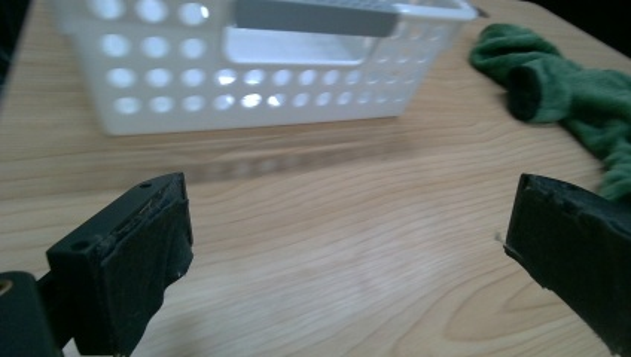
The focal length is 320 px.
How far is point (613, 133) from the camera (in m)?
0.275
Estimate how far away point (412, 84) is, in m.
0.216
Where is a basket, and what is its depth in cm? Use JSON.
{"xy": [255, 67], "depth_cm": 15.9}
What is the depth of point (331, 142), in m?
0.205
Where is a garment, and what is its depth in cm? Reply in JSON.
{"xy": [566, 89], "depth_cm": 28.9}
